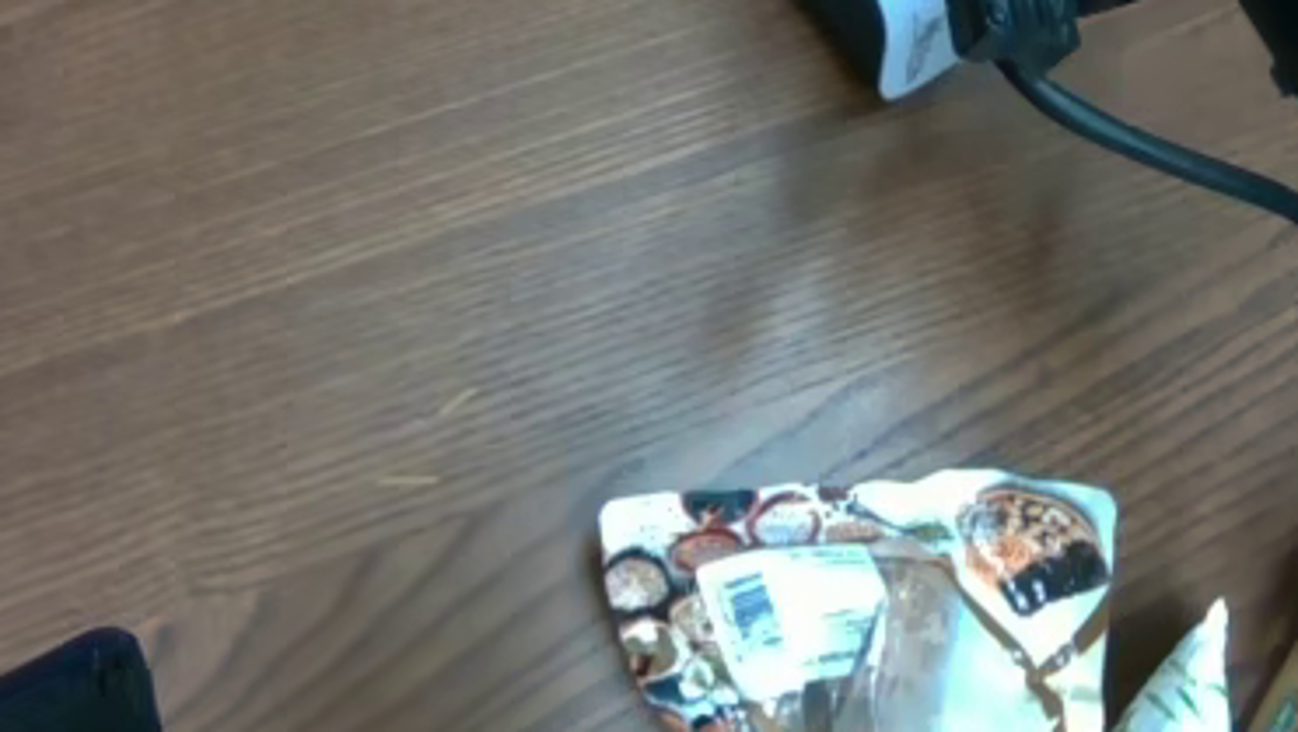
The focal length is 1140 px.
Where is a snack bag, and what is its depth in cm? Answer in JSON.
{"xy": [862, 625], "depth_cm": 31.4}
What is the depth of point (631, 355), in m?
0.374
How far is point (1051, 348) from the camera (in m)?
0.388
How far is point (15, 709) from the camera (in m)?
0.070
